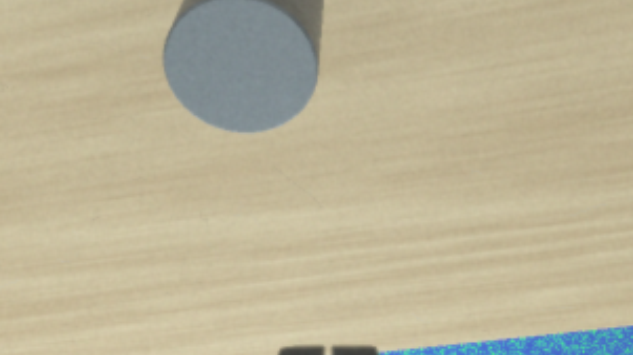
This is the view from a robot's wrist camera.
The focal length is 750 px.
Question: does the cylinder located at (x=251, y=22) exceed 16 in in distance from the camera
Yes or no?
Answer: no

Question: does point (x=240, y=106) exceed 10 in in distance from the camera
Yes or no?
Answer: no

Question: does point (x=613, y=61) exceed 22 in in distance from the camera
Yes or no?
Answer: no

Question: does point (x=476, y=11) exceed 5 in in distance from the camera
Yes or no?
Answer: yes

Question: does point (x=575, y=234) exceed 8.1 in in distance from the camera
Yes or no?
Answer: yes

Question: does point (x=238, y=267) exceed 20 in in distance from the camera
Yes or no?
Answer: no

